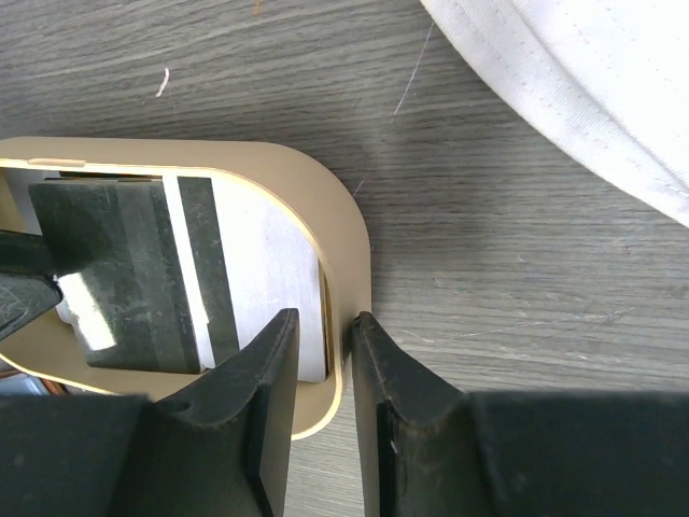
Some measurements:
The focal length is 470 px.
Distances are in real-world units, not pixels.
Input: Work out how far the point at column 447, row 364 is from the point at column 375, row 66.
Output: 11.1 centimeters
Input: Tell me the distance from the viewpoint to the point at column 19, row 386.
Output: 28.7 centimeters
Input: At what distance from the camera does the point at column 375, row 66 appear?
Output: 14.1 centimeters
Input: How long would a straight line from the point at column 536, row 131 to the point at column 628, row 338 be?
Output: 7.4 centimeters
